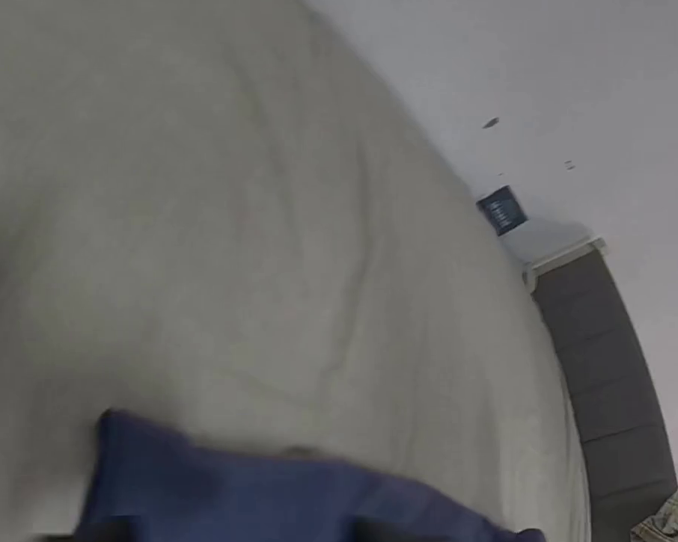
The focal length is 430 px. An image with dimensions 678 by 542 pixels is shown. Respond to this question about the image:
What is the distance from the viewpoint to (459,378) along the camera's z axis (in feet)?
1.77

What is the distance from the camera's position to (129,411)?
0.561 ft

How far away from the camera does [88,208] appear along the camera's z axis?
7.85 inches

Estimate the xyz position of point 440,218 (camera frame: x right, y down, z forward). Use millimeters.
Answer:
(188, -98, 782)

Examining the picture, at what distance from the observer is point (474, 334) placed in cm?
66.1

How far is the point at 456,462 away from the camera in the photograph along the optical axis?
45.3 centimetres

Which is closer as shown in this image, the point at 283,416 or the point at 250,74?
the point at 283,416

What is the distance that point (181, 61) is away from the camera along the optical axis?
0.33 m

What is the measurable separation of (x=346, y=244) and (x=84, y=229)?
258 mm

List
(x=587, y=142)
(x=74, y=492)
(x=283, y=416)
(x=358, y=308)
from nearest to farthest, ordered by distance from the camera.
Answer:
(x=74, y=492) < (x=283, y=416) < (x=358, y=308) < (x=587, y=142)

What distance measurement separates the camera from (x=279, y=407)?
0.26 metres

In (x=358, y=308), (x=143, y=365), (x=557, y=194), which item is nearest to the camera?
(x=143, y=365)

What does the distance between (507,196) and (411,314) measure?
1.03 m

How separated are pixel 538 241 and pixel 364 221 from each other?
122.4 centimetres

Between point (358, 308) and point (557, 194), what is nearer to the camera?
point (358, 308)

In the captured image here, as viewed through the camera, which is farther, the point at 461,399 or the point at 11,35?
the point at 461,399

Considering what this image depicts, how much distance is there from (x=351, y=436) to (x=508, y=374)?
21.59 inches

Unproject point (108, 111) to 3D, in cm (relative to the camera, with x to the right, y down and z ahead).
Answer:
(-14.2, -10.9, 23.9)

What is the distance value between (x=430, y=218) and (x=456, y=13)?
0.62 m

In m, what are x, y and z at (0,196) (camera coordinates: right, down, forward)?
(-0.158, -0.042, 0.159)

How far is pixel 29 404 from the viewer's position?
135 mm

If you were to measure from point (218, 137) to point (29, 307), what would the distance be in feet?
0.69

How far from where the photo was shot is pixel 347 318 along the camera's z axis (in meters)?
0.36
